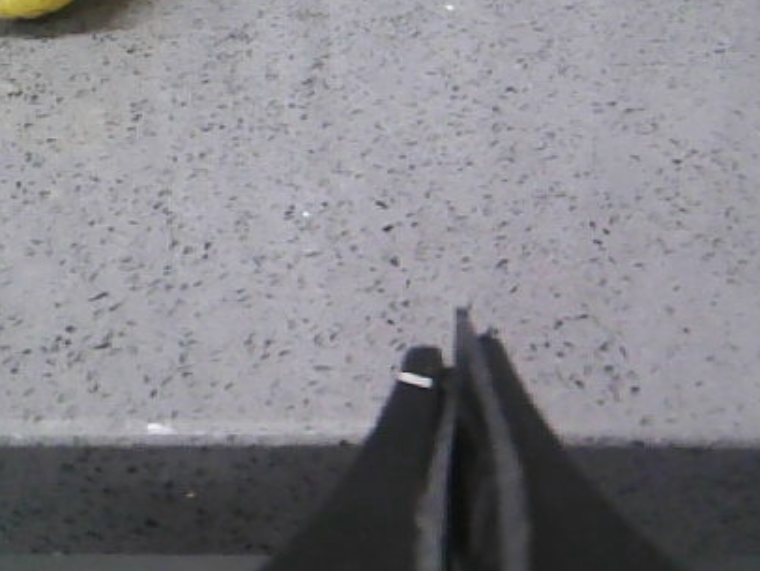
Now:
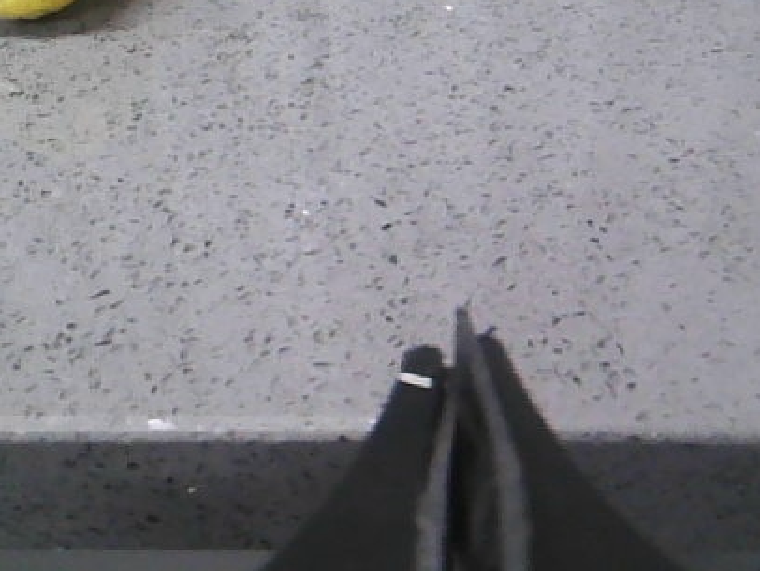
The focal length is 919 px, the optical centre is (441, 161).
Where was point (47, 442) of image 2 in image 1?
[45, 447]
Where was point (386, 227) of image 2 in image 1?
[387, 229]
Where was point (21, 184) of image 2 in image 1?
[19, 185]
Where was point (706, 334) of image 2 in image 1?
[710, 337]
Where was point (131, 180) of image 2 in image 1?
[131, 181]
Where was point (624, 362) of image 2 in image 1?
[627, 365]
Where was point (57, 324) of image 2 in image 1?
[55, 327]
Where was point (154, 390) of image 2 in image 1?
[153, 394]
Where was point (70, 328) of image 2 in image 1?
[68, 331]
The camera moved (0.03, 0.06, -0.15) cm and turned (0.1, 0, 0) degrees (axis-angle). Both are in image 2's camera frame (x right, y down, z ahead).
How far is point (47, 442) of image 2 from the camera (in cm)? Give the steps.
Same point in image 1: (45, 447)
Lens distortion: small
With the camera's turn undone = (45, 447) rotated by (-0.1, 0, 0) degrees = (45, 449)
Shift in y = 449 - 442 = 7 px, too small to triangulate
Estimated depth ≈ 16.9 cm
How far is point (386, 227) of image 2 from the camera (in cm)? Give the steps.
Same point in image 1: (387, 229)
Lens distortion: small
With the camera's turn undone = (387, 229) rotated by (-0.1, 0, 0) degrees = (387, 231)
Shift in y = 231 - 227 = 4 px, too small to triangulate
Estimated depth ≈ 21.3 cm
